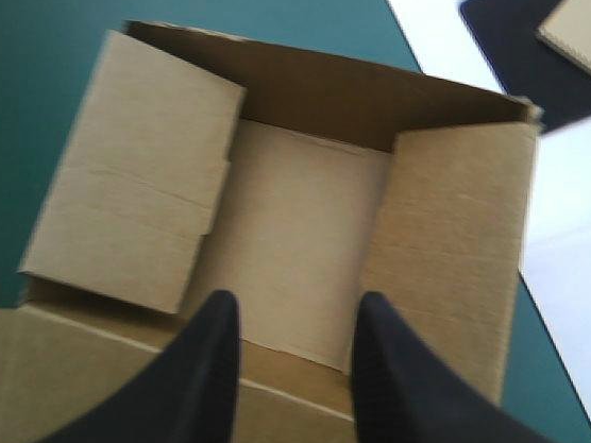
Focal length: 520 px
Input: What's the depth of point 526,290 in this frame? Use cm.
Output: The camera is 39.8 cm from point 526,290.
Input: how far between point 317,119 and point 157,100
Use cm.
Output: Roughly 12.4 cm in a straight line.
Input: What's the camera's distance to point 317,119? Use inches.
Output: Around 15.6 in.
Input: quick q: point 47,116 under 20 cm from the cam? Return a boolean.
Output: False
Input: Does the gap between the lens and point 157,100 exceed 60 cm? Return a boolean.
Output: False
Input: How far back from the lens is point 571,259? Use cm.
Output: Looks like 40.1 cm.
